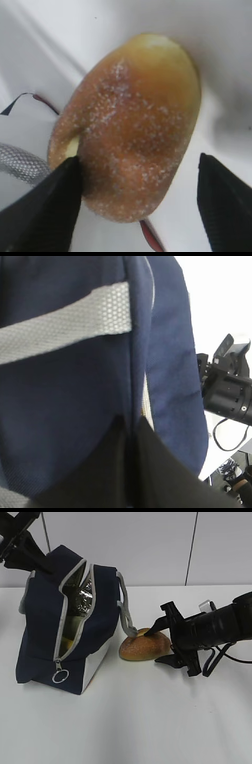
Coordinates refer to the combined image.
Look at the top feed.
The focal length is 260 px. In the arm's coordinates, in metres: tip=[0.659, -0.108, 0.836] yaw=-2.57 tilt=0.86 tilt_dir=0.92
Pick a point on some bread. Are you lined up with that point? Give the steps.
Bread: at (130, 129)
Where the gripper would land if lowered straight down: (139, 173)
Offset right in the image: about -0.001 m
Offset up in the image: about 0.029 m
Image right, in the arm's axes = (cos(yaw), sin(yaw)) = (cos(-2.57), sin(-2.57)) = (-0.841, -0.541)
Image up, in the arm's axes = (-sin(yaw), cos(yaw)) = (0.541, -0.841)
Move = offset right * image right + offset up * image up = -0.001 * (-0.841, -0.541) + 0.029 * (0.541, -0.841) = (0.017, -0.024) m
Goal = tip + move = (0.659, -0.108) + (0.017, -0.024) = (0.676, -0.132) m
Distance to move = sqrt(0.017^2 + (-0.024)^2) = 0.029 m
Lined up (within 0.02 m)? 0.029 >= 0.02, so no
